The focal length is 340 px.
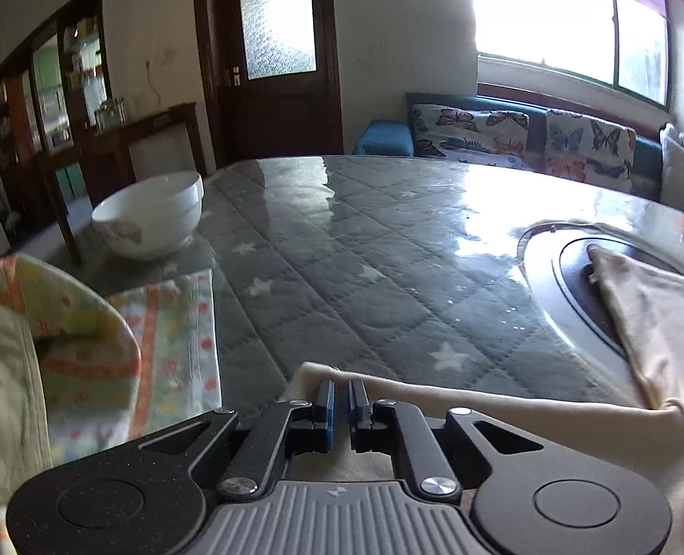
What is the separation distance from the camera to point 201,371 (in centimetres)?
18.9

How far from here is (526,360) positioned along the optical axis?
0.619 ft

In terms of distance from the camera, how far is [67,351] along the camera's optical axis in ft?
0.601

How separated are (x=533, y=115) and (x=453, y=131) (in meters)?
0.498

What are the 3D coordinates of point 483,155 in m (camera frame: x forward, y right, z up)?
(1.491, 0.682, 0.604)

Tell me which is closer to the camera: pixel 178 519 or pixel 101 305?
pixel 178 519

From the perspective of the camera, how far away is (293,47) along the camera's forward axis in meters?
1.890

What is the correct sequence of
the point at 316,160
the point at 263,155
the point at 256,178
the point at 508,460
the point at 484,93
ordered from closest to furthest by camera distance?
1. the point at 508,460
2. the point at 256,178
3. the point at 316,160
4. the point at 484,93
5. the point at 263,155

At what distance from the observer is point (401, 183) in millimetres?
454

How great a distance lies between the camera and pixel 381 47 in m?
1.563

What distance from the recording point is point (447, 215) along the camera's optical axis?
0.364 meters

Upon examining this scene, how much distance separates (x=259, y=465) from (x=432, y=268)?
0.237 m

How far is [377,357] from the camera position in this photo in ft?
0.655

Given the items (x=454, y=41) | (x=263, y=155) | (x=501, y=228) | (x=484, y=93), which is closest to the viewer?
(x=501, y=228)

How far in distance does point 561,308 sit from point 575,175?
171.7 cm

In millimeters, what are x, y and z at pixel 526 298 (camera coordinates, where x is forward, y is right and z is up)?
(241, 145, -14)

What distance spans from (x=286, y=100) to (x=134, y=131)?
0.964 m

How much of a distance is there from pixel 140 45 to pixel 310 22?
3.830 feet

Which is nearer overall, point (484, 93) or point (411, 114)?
point (411, 114)

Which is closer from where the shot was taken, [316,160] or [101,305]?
[101,305]

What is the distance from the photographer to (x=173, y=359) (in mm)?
196

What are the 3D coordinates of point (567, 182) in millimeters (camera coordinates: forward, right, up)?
(493, 397, 178)

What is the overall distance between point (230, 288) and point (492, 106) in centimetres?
180.0
